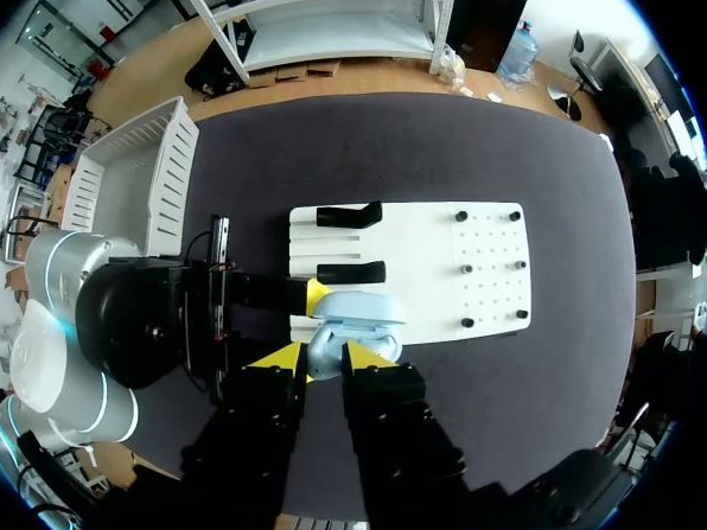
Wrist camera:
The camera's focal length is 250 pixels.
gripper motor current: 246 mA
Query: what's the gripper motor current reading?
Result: 246 mA
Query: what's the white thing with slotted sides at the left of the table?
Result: a plastic basket
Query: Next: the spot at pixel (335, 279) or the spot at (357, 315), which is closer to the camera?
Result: Going with the spot at (357, 315).
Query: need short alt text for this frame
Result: Wrist camera view of a robot gripper holding a light blue object over a table with a white pegboard.
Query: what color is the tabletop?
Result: The tabletop is dark grey.
